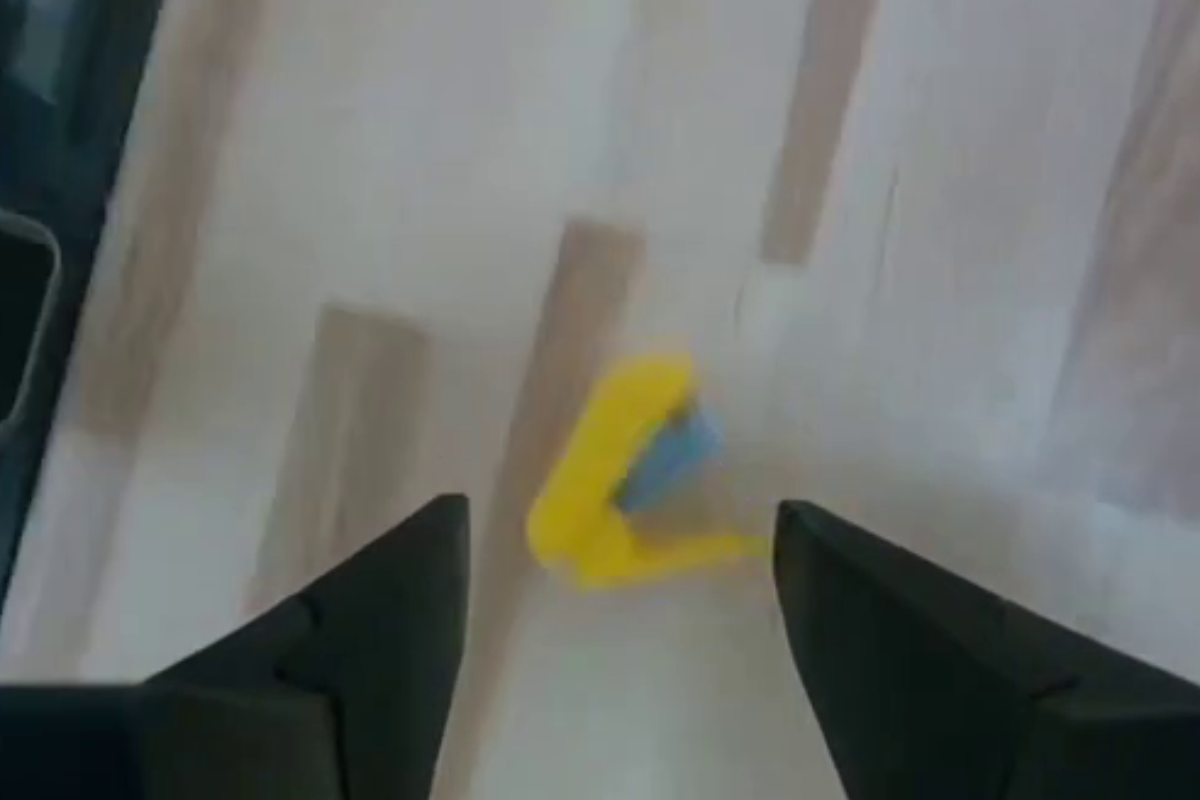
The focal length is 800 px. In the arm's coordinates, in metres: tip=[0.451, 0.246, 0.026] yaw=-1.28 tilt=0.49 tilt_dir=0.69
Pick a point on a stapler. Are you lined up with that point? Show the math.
Stapler: pixel (623, 476)
Spot straight below the gripper: (640, 520)
Offset right in the picture ≈ -0.002 m
Offset up in the picture ≈ 0.007 m
Picture right, in the arm's axes = (cos(yaw), sin(yaw)) = (cos(-1.28), sin(-1.28)) = (0.287, -0.958)
Picture up, in the arm's axes = (-sin(yaw), cos(yaw)) = (0.958, 0.287)
Move = offset right × picture right + offset up × picture up = -0.002 × (0.287, -0.958) + 0.007 × (0.958, 0.287) = (0.006, 0.004) m
New position = tip + move = (0.451, 0.246) + (0.006, 0.004) = (0.457, 0.250) m
Length of the move = √(0.006² + 0.004²) = 0.007 m
Lined up (within 0.02 m)? 0.007 < 0.02, so yes
